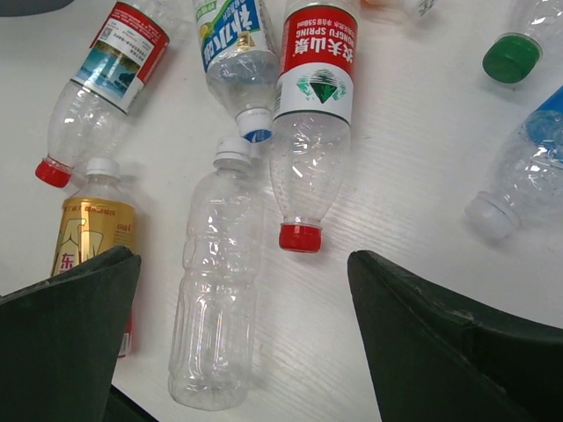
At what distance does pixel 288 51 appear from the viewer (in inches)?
11.99

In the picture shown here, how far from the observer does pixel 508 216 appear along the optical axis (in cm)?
25.9

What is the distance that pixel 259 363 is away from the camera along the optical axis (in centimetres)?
31.7

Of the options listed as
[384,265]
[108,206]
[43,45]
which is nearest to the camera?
[384,265]

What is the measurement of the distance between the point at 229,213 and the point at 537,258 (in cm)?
22.7

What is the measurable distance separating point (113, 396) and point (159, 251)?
0.14m

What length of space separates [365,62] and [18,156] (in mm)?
408

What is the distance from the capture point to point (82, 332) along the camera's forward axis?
0.10 meters

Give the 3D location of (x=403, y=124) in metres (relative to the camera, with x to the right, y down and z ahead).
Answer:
(0.102, -0.073, 0.329)

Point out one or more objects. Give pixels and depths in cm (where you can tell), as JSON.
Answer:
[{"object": "red-labelled bottle", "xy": [310, 105], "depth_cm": 28.4}, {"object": "unlabelled clear bottle", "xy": [216, 299]}]

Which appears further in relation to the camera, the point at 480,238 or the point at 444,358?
the point at 480,238

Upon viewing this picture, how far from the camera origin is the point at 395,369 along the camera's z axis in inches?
4.20

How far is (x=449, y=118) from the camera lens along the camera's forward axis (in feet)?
1.05

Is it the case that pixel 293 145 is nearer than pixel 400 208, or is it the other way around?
pixel 293 145

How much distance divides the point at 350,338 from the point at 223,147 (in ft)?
0.61

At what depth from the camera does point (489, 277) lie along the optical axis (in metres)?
0.29

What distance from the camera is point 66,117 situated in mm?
348

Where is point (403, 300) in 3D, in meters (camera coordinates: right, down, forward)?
(0.031, 0.023, 0.101)
